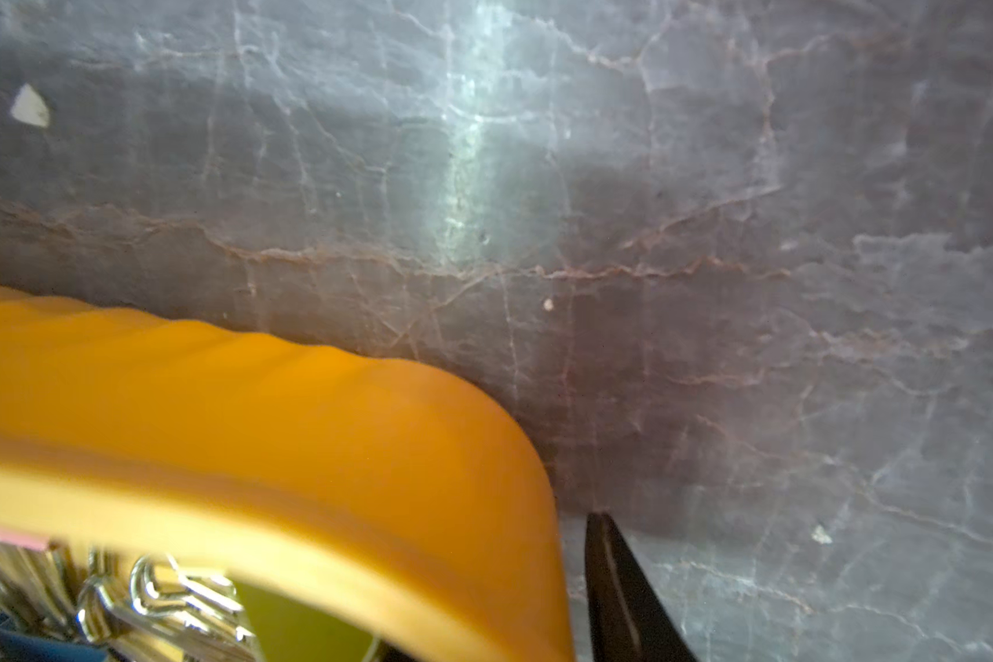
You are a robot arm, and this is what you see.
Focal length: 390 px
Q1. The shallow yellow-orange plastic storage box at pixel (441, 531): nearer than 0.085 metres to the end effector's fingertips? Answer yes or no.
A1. yes

